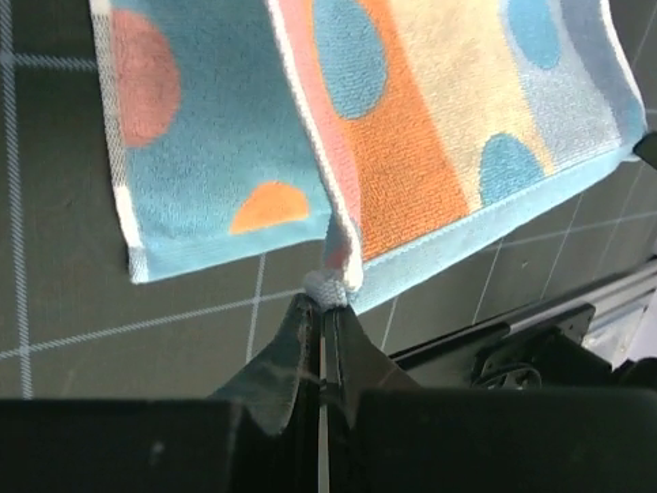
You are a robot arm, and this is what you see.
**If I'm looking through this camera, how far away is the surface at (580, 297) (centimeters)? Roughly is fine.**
Around 54 centimeters.

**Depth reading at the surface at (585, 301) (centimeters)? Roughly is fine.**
Around 55 centimeters.

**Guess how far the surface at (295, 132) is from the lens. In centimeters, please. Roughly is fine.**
Around 24 centimeters.

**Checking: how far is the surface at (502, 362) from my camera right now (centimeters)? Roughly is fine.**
Around 47 centimeters.

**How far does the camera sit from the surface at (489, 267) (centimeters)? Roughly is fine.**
Around 40 centimeters.

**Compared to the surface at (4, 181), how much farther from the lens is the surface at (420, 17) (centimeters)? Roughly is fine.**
Around 3 centimeters.

